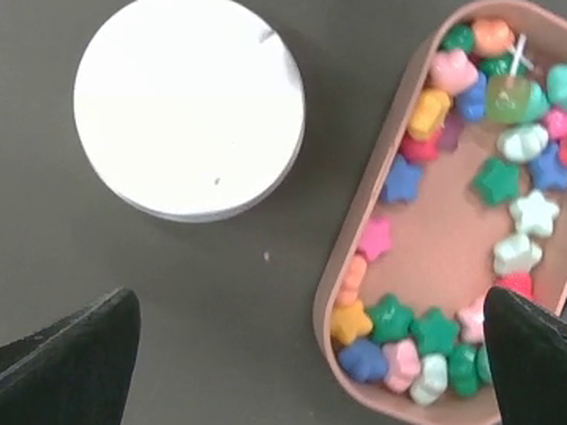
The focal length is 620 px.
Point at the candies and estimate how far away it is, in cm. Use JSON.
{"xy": [499, 180], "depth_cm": 29.4}
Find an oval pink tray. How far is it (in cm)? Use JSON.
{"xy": [428, 247], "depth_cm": 30.3}
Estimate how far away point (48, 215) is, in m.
0.278
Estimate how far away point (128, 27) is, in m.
0.218
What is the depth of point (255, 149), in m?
0.226
